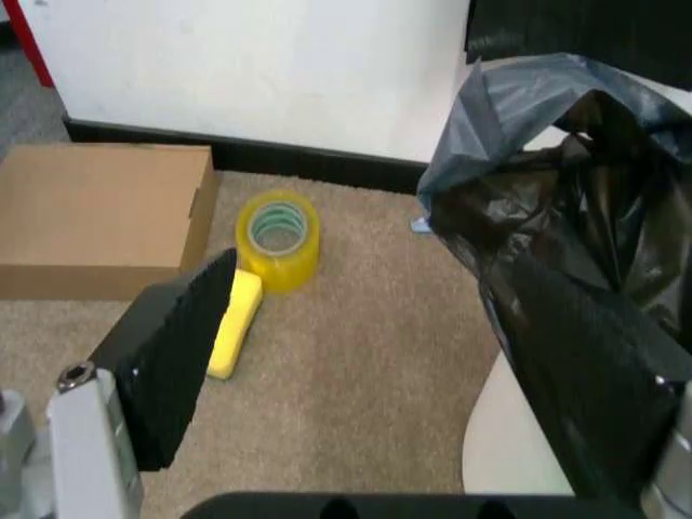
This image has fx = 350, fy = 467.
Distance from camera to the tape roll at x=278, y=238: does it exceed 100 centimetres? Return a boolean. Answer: False
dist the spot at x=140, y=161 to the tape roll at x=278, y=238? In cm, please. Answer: 23.0
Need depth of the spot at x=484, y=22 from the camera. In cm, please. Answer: 41.9
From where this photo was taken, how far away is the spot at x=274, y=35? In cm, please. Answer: 48.5
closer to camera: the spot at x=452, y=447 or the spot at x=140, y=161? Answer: spot at x=452, y=447
